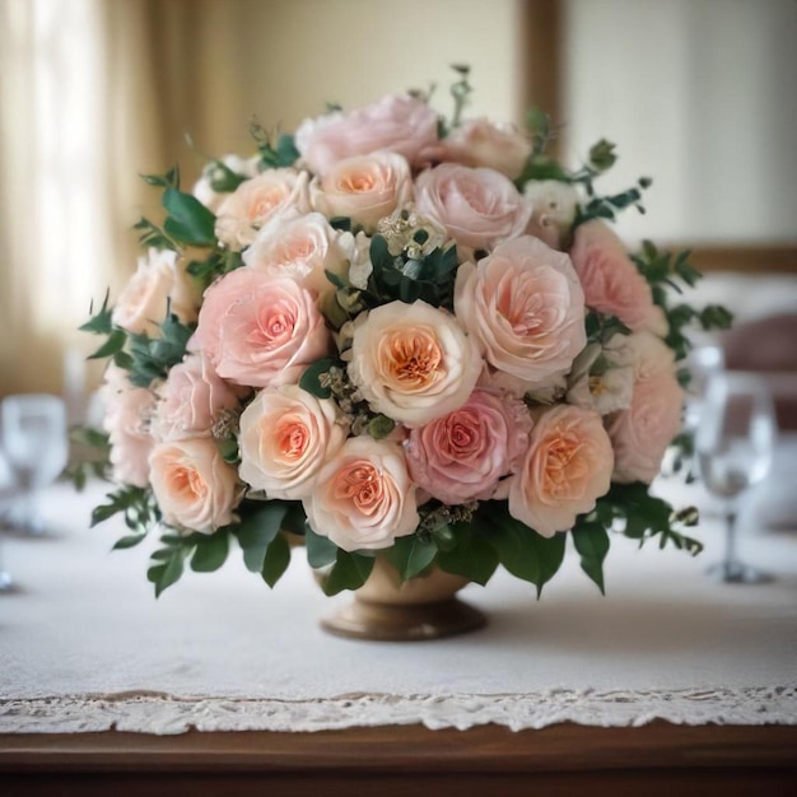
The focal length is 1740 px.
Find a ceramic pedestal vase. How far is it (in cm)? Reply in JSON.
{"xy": [405, 607], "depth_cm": 120.0}
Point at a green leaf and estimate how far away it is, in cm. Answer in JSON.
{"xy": [592, 550], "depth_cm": 116.2}
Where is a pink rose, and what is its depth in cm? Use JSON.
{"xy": [523, 312], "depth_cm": 108.0}
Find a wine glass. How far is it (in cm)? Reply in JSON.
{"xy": [733, 453], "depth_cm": 136.6}
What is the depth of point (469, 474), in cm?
107.7
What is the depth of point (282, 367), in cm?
108.5
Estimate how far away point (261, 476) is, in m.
1.08
